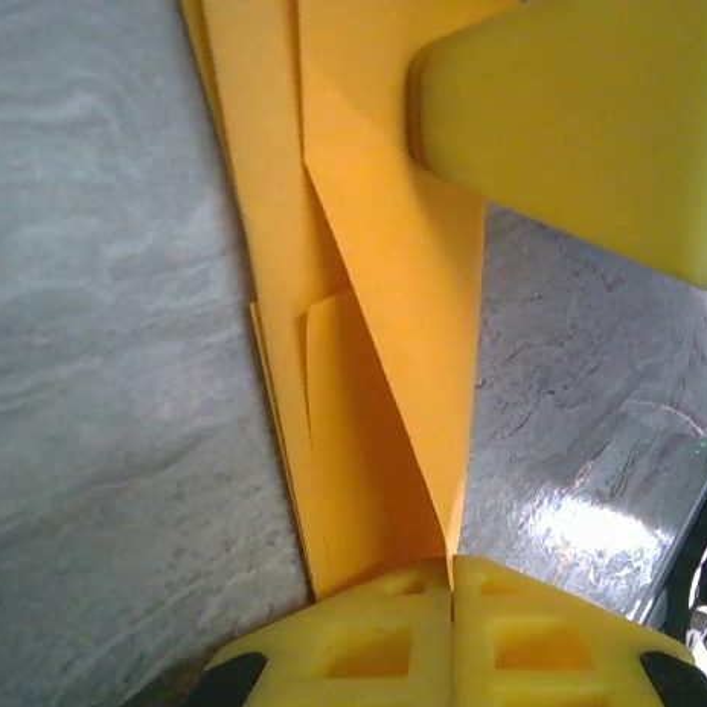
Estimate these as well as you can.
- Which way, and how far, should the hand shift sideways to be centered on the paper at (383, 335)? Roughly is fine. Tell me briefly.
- Estimate: 9 mm to the left.
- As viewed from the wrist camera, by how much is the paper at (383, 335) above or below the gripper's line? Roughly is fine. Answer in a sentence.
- Nudge it 42 mm up.
